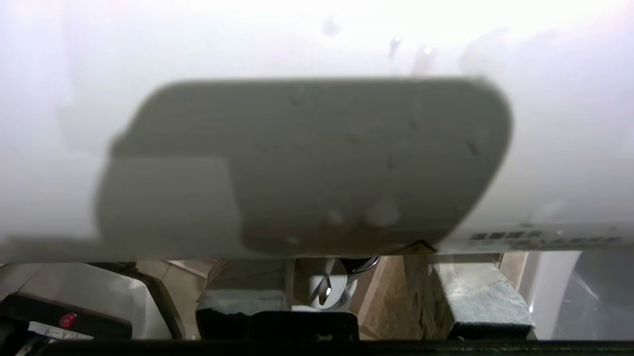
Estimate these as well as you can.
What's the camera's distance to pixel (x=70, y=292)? 0.679 m
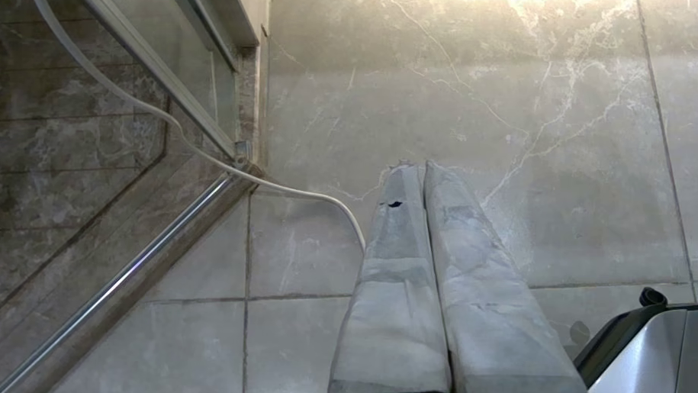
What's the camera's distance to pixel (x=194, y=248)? 0.667 m
